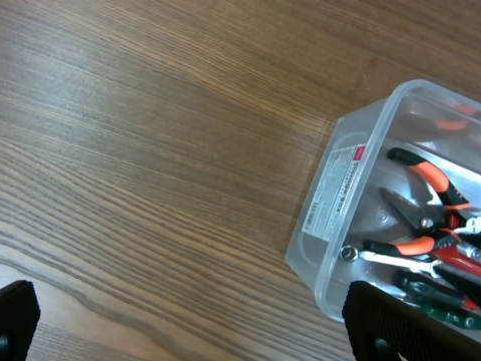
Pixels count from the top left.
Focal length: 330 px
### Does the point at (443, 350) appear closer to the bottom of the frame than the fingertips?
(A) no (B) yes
B

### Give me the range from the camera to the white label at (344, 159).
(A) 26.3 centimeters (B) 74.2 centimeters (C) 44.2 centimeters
A

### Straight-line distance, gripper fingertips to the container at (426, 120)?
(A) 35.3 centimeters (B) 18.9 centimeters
A

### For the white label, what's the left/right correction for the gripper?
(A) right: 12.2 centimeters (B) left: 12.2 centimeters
A

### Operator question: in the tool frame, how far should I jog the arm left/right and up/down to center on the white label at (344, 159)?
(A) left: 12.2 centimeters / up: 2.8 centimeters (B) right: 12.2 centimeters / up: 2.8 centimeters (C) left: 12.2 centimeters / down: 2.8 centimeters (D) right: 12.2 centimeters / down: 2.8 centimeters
D

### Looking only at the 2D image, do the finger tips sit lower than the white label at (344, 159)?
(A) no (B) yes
B

